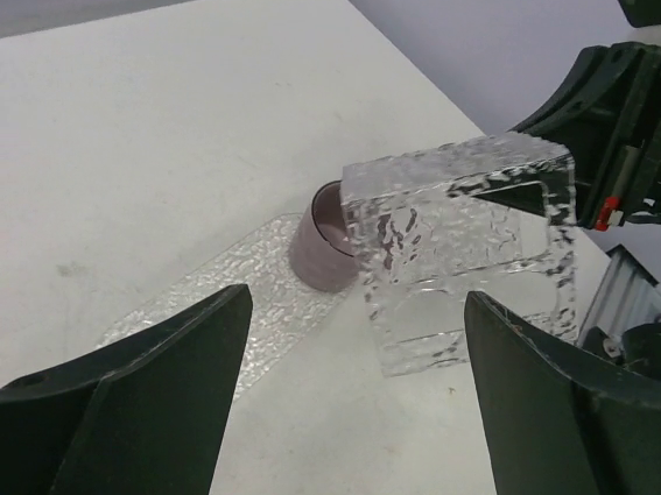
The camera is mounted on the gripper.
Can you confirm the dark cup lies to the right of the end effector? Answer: Nope.
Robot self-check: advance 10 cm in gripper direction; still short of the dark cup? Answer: Yep.
